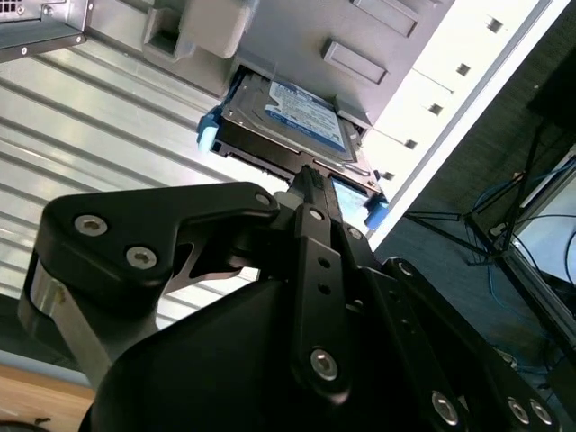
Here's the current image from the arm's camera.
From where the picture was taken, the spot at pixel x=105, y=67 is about 32.1cm away.
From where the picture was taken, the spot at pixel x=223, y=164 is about 37.1cm away.
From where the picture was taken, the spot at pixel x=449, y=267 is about 149.4cm away.
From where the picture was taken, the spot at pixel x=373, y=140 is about 35.5cm away.
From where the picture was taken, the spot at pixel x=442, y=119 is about 34.2cm away.
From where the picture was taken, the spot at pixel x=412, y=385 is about 6.7cm away.
